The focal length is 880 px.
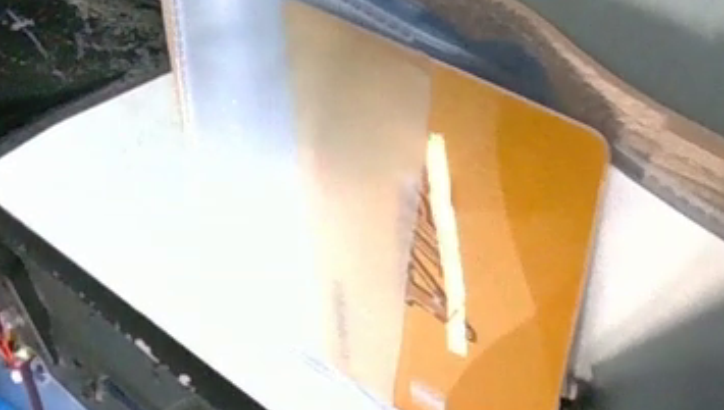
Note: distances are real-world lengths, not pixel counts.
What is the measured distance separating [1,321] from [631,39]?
16.61 inches

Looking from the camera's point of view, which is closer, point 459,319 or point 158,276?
point 459,319

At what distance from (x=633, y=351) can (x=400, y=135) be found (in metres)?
0.049

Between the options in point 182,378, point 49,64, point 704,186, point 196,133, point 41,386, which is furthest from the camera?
point 41,386

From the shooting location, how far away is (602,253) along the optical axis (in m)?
0.125

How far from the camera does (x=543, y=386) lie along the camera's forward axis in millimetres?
143

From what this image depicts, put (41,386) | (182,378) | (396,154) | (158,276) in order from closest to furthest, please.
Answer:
(396,154), (158,276), (182,378), (41,386)

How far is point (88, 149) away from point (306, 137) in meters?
0.127

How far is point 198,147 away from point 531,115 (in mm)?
95

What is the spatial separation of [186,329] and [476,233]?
0.170m

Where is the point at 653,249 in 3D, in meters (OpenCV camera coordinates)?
(0.039, 0.006, 0.117)

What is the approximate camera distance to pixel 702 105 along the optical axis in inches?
4.00

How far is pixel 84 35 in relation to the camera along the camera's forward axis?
0.169 m

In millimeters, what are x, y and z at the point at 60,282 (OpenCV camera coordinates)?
(-128, 33, 374)

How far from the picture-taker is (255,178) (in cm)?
18.2

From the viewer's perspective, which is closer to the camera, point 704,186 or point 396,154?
point 704,186

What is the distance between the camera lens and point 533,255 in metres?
0.131

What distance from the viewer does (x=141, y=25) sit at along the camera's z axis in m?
0.174

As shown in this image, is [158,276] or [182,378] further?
[182,378]

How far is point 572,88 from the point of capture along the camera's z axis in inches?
4.48

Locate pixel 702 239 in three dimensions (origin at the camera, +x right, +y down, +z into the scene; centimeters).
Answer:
(4.3, 0.4, 11.0)

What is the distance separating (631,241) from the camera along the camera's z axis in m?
0.120

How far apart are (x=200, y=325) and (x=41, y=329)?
18.5cm
